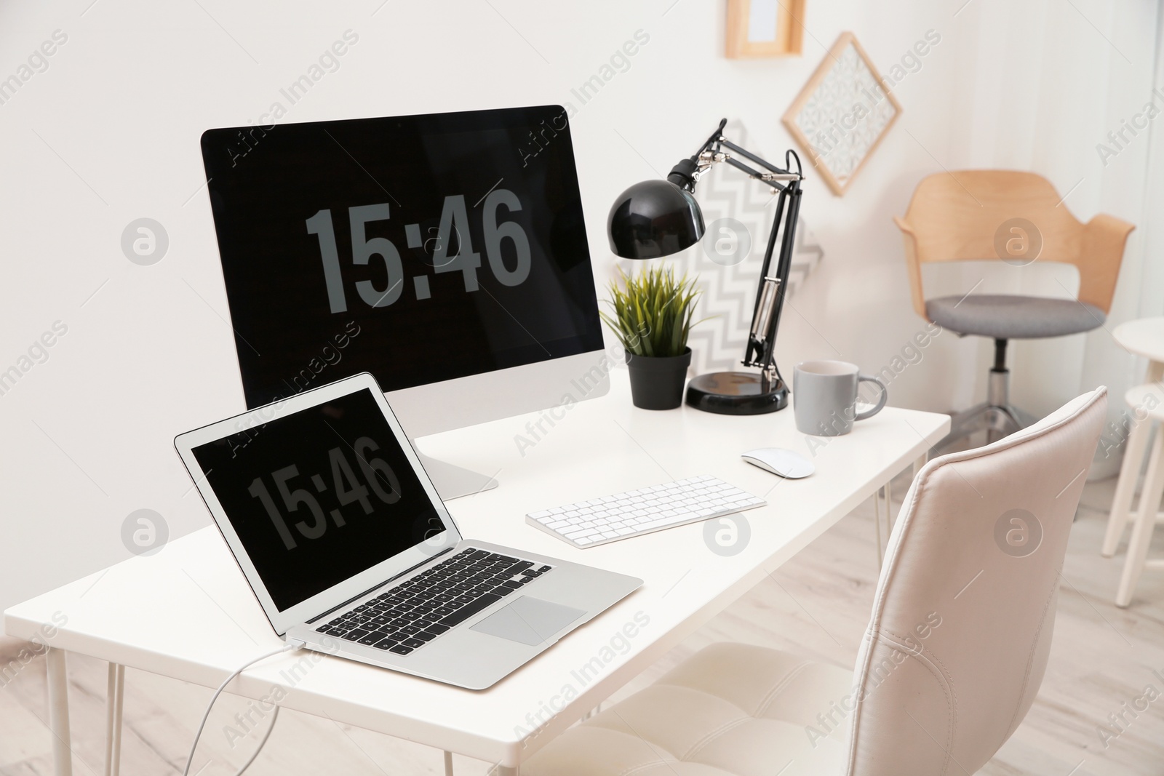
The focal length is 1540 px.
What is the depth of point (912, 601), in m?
1.60
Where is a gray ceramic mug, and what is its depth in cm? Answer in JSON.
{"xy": [830, 397], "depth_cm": 224.5}
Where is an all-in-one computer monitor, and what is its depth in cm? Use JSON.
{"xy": [411, 263], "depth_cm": 206.6}
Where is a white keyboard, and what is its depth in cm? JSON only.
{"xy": [642, 511], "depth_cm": 197.2}
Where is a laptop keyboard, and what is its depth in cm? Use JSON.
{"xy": [434, 601], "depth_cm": 173.0}
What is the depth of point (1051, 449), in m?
1.64
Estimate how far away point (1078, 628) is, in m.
3.17
